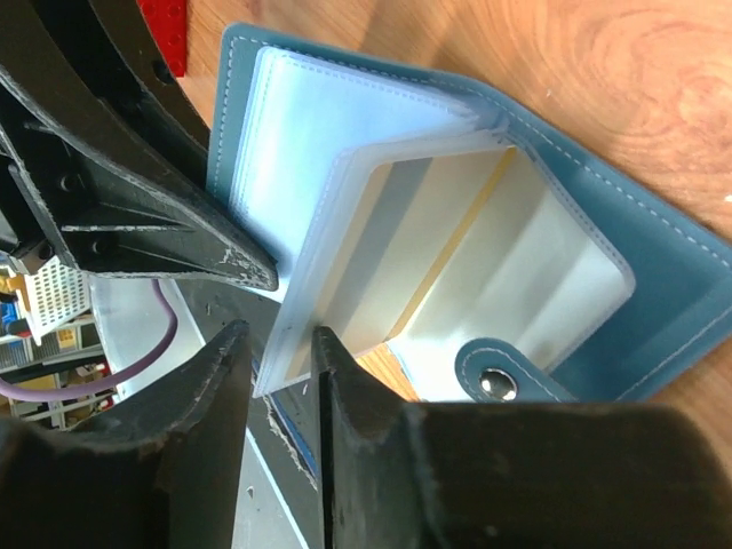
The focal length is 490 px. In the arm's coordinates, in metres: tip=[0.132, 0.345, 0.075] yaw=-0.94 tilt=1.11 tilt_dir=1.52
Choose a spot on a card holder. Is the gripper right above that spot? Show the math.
Card holder: at (702, 286)
Going straight down, the gripper lands at: (421, 295)
Offset right in the picture ≈ 0.082 m
Offset up in the picture ≈ 0.026 m
Picture right, in the arm's axes = (cos(yaw), sin(yaw)) = (cos(-0.94), sin(-0.94)) = (0.590, -0.808)
Picture up, in the arm's axes = (-sin(yaw), cos(yaw)) = (0.808, 0.590)
Move = offset right × picture right + offset up × picture up = 0.082 × (0.590, -0.808) + 0.026 × (0.808, 0.590) = (0.069, -0.051) m
New position = tip + move = (0.132, 0.345) + (0.069, -0.051) = (0.201, 0.294) m
Length of the move = √(0.069² + (-0.051)²) = 0.086 m
Lined up (within 0.02 m)? 0.086 ≥ 0.02, so no
